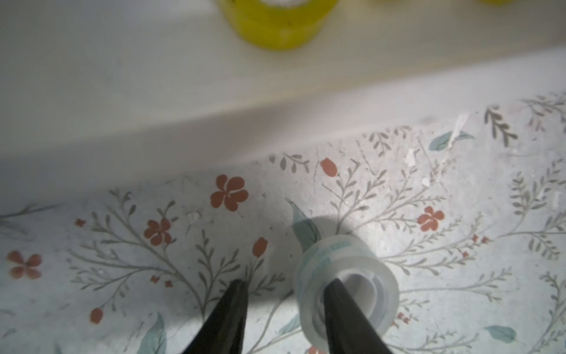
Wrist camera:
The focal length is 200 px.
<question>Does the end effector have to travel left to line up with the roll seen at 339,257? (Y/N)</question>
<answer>N</answer>
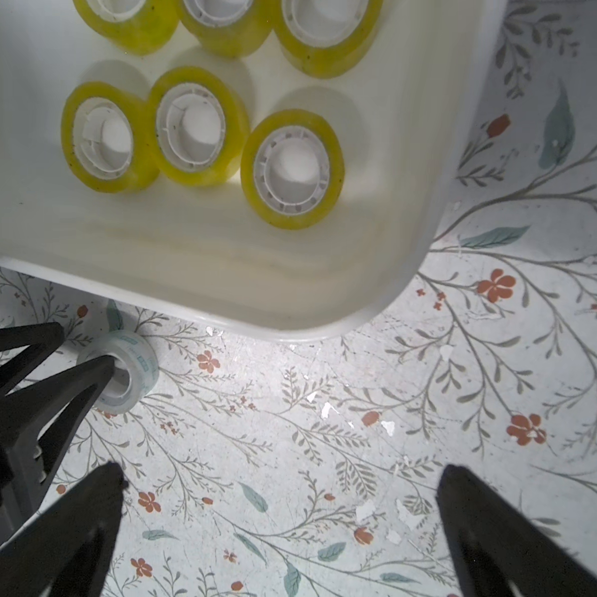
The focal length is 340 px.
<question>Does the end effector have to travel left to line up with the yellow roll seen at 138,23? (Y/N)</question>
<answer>Y</answer>
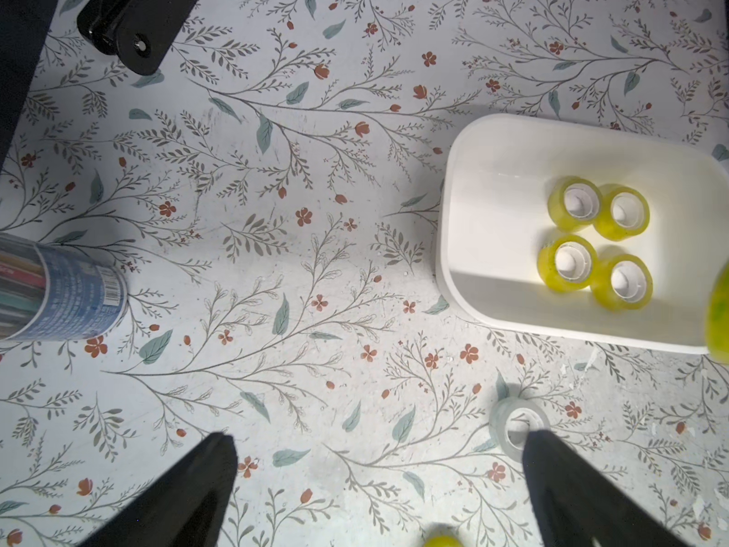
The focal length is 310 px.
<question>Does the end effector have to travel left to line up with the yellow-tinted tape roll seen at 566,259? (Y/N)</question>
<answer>N</answer>
